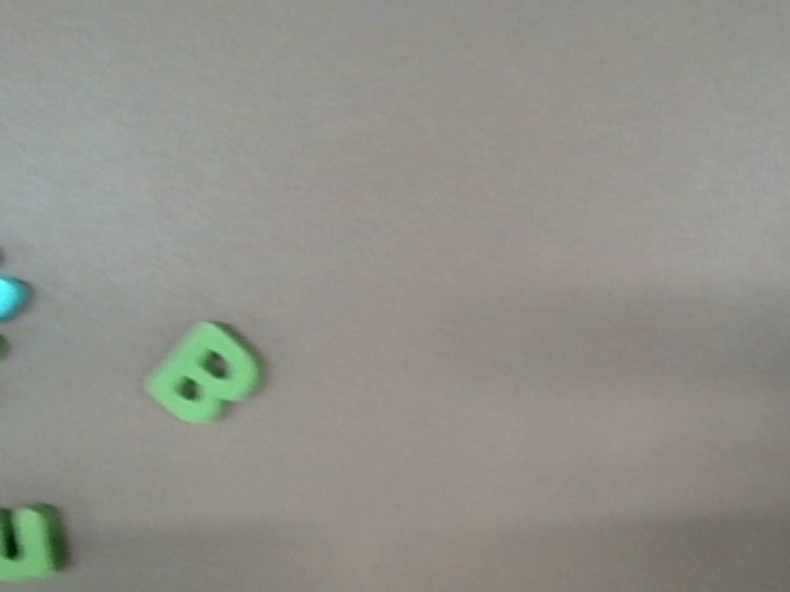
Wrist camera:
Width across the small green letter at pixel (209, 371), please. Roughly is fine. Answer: 3 centimetres
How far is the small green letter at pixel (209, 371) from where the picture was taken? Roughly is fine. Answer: 27 centimetres
